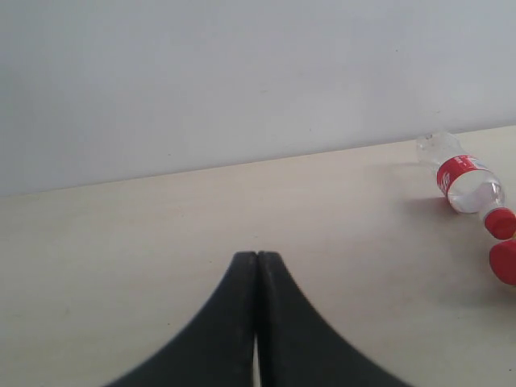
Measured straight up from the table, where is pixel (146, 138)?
approximately 6.7 cm
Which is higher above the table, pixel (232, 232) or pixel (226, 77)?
pixel (226, 77)
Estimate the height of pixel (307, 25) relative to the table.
approximately 21.9 cm
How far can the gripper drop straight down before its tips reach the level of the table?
approximately 20.9 cm
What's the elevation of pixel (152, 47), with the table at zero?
approximately 21.0 cm
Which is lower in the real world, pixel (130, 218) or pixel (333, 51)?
pixel (130, 218)
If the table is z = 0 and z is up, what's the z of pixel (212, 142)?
approximately 4.4 cm
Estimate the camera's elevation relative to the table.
approximately 29.0 cm
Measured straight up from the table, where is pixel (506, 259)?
approximately 3.7 cm
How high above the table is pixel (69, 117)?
approximately 11.7 cm
